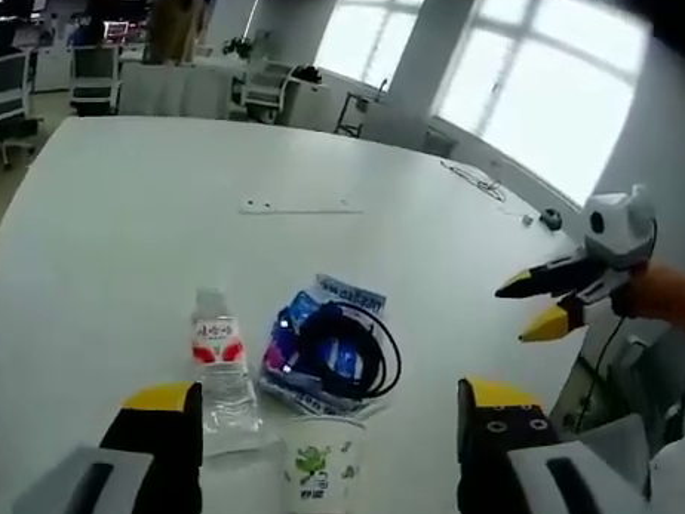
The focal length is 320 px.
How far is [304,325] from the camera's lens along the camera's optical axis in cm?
33.0

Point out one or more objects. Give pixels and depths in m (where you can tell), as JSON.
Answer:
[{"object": "white table", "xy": [129, 251], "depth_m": 0.359}, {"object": "white paper cup", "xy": [323, 465], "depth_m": 0.193}, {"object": "thin white strip", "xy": [300, 206], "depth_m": 0.626}, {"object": "black cable coil", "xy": [344, 347]}, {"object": "blue packet", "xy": [344, 298]}, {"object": "clear water bottle", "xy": [221, 369]}]

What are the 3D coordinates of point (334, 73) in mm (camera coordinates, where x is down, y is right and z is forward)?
(-2473, -90, 3693)

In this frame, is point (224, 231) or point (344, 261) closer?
point (224, 231)

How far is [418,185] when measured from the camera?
3.513 ft

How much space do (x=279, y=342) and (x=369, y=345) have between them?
0.110m

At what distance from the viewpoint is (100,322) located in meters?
0.260

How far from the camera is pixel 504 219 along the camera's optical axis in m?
1.186

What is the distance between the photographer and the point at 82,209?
37.5 centimetres

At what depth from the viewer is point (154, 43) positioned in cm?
174.0

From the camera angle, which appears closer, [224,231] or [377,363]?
[377,363]

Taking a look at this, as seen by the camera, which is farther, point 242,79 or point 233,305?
point 242,79

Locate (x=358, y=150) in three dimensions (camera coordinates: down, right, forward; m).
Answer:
(-0.417, 0.063, 1.175)

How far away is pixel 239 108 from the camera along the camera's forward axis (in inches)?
117.92

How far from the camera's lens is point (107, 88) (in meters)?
1.720

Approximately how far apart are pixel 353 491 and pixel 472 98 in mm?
3052

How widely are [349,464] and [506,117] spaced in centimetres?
283.5

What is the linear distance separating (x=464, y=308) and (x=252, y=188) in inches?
18.94
